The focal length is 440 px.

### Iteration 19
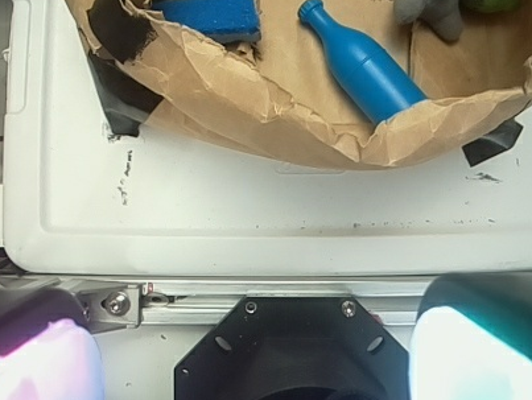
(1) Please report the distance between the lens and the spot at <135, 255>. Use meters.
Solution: 0.282m
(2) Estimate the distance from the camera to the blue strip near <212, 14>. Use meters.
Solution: 0.248m
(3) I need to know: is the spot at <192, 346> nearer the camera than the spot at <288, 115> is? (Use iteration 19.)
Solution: nope

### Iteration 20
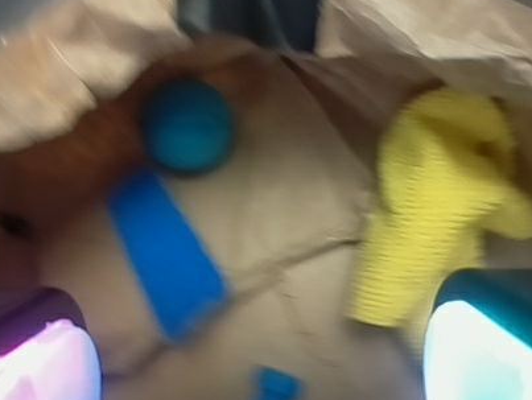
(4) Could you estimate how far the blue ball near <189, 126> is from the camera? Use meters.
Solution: 0.173m
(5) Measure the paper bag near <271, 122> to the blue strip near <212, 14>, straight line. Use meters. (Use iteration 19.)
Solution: 0.123m
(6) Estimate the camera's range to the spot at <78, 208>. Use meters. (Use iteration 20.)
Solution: 0.201m
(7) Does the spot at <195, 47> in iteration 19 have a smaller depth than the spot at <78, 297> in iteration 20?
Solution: yep
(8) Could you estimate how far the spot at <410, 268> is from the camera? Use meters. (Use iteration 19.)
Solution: 0.287m
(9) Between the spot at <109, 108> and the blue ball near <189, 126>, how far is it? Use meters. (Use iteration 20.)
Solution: 0.045m
